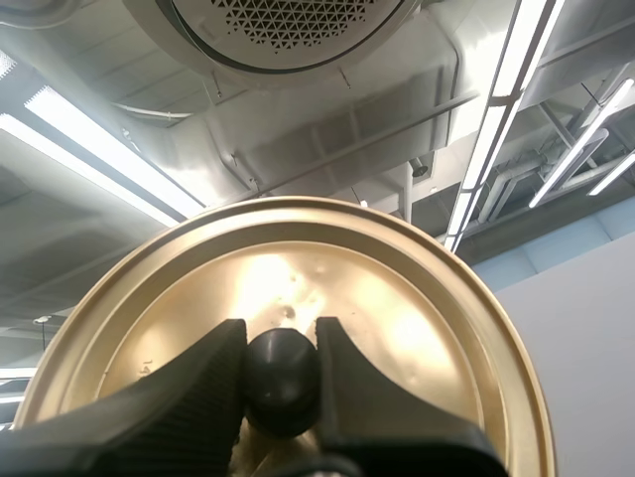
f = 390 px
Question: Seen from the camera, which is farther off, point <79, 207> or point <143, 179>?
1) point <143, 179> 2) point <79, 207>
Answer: 2

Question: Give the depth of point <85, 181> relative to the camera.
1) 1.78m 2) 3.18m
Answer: 1

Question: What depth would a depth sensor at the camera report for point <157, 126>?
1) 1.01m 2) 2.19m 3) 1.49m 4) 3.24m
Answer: 2

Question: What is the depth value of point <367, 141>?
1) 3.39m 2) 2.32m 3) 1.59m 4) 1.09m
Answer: 2

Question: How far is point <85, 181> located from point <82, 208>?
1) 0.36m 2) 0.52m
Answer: 1

